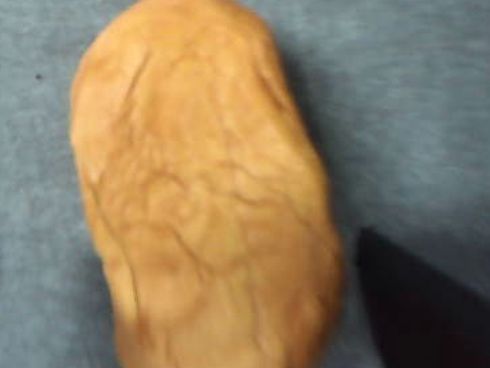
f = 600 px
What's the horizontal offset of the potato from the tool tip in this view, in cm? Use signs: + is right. 0.5
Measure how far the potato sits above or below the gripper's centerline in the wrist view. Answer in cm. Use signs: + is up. 1.8
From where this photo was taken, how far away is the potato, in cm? 11.5
